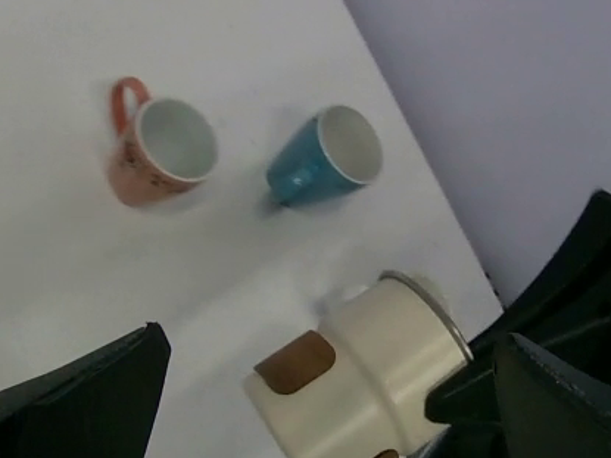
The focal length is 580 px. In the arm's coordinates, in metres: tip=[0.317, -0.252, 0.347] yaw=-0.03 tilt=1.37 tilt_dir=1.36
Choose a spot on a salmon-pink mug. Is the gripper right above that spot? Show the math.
Salmon-pink mug: at (181, 130)
Going straight down, the gripper lands at: (4, 448)
Offset right in the image ≈ 0.054 m
Offset up in the image ≈ 0.245 m
Image right, in the arm's axes = (cos(yaw), sin(yaw)) = (cos(-0.03), sin(-0.03)) = (1.000, -0.030)
Image up, in the arm's axes = (-sin(yaw), cos(yaw)) = (0.030, 1.000)
Move = offset right × image right + offset up × image up = 0.054 × (1.000, -0.030) + 0.245 × (0.030, 1.000) = (0.061, 0.243) m
New position = tip + move = (0.317, -0.252) + (0.061, 0.243) = (0.378, -0.009) m
Length of the move = √(0.061² + 0.243²) = 0.251 m
Lined up (within 0.02 m)? 0.251 ≥ 0.02, so no
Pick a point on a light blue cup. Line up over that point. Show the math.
Light blue cup: at (321, 159)
Going straight down, the gripper lands at: (4, 448)
Offset right in the image ≈ 0.170 m
Offset up in the image ≈ 0.255 m
Image right, in the arm's axes = (cos(yaw), sin(yaw)) = (cos(-0.03), sin(-0.03)) = (1.000, -0.030)
Image up, in the arm's axes = (-sin(yaw), cos(yaw)) = (0.030, 1.000)
Move = offset right × image right + offset up × image up = 0.170 × (1.000, -0.030) + 0.255 × (0.030, 1.000) = (0.178, 0.250) m
New position = tip + move = (0.317, -0.252) + (0.178, 0.250) = (0.495, -0.002) m
Length of the move = √(0.178² + 0.250²) = 0.307 m
Lined up to begin with (within 0.02 m)? 0.307 ≥ 0.02, so no
